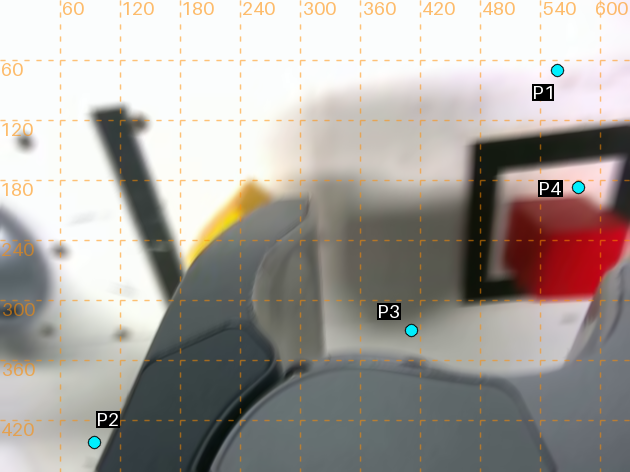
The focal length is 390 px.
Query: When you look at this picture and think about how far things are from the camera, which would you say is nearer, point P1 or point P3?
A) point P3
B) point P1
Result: B) point P1
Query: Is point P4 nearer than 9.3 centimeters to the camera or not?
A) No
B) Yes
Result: A) No
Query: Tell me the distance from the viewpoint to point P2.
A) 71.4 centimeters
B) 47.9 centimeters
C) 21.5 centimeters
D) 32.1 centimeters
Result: D) 32.1 centimeters
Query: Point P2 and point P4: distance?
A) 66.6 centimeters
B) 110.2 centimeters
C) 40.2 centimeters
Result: C) 40.2 centimeters
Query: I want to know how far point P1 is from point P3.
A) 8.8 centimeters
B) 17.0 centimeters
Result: B) 17.0 centimeters
